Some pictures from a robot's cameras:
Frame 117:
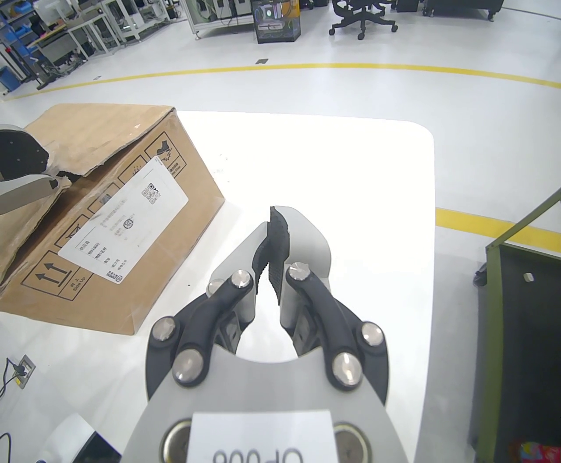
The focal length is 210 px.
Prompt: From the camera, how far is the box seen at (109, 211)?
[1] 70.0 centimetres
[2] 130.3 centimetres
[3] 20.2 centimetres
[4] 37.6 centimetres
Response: 3

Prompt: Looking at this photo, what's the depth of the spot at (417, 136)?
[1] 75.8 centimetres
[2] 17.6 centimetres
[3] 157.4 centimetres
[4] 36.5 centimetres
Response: 4

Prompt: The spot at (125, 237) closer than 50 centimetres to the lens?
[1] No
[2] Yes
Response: 2

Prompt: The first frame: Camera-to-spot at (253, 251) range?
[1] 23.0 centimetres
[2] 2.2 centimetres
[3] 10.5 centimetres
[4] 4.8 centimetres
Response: 3

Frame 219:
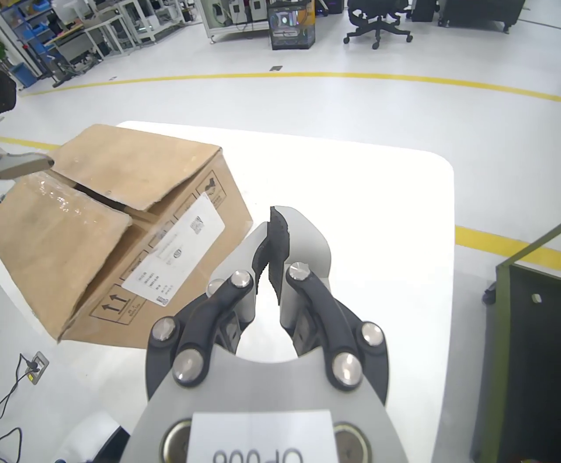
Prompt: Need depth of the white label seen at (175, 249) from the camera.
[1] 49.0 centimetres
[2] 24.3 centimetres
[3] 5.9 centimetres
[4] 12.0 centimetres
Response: 2

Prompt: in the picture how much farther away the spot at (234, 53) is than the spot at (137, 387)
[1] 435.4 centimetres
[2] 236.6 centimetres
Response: 2

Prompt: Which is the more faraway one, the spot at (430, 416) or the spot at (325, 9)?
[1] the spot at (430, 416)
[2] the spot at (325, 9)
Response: 2

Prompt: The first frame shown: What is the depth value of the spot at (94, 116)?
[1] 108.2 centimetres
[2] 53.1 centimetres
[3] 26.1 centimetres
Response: 3

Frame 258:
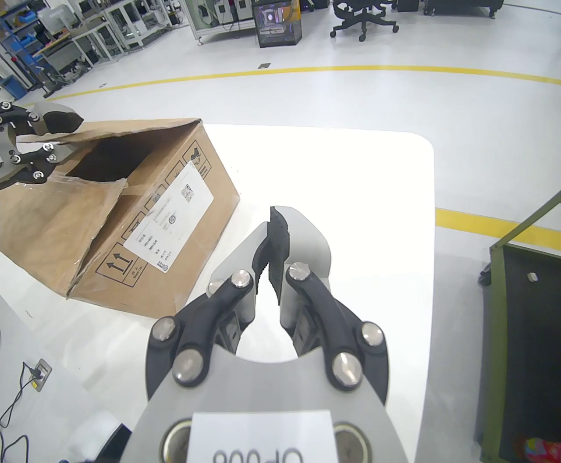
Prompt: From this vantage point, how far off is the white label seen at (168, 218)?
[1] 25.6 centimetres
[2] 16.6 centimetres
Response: 1

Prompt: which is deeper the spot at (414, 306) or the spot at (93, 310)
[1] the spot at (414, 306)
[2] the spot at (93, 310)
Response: 2

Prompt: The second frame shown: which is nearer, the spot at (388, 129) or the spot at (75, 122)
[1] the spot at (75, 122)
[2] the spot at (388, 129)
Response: 2

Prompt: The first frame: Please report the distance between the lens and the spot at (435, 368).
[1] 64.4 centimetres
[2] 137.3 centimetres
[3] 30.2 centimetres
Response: 1

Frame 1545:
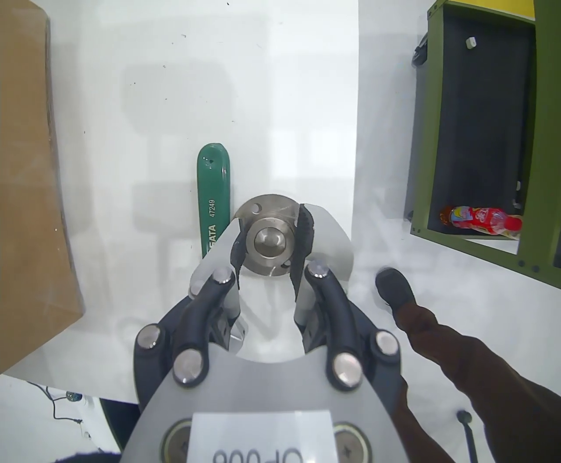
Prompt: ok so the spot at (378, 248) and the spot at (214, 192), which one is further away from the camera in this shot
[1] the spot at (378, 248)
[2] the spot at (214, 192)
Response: 1

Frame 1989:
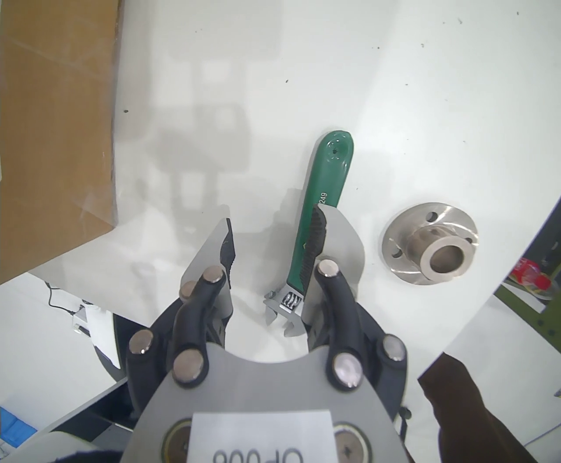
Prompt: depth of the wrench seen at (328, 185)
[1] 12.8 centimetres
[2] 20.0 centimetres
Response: 1

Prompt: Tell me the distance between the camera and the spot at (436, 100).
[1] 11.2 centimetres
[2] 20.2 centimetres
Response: 1

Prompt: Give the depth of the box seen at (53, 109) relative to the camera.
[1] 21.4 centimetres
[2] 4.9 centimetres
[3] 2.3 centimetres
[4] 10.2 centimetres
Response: 4

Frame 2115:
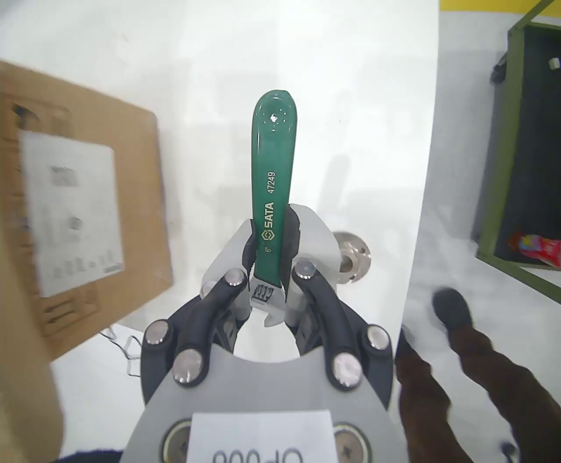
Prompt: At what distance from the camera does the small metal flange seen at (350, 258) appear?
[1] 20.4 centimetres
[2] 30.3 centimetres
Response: 1

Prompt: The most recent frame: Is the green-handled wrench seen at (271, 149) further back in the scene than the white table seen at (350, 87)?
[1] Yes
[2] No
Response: 2

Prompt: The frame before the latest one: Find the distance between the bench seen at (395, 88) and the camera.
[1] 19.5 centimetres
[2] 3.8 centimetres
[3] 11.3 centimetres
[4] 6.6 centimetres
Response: 3

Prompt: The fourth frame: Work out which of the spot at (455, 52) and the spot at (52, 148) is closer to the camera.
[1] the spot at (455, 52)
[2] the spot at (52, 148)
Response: 2

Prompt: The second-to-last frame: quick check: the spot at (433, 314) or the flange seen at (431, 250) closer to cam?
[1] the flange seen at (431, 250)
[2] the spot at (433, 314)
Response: 1

